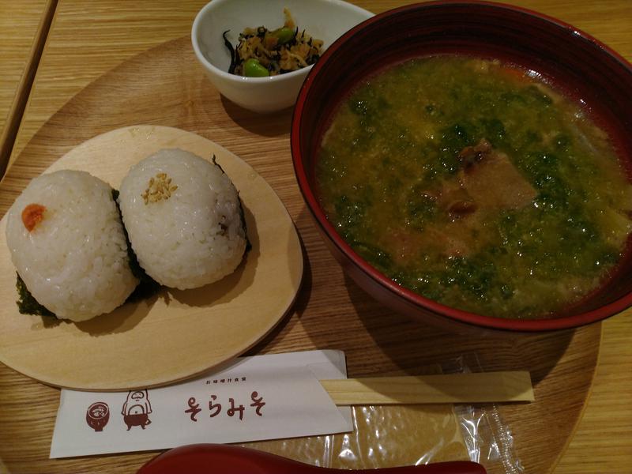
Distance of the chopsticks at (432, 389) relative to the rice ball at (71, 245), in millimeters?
168mm

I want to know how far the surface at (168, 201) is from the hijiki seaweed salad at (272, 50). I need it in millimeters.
126mm

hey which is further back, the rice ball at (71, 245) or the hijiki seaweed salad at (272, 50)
The hijiki seaweed salad

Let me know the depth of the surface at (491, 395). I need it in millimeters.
243mm

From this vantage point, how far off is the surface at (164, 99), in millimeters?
327mm

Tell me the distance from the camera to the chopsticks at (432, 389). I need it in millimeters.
243mm

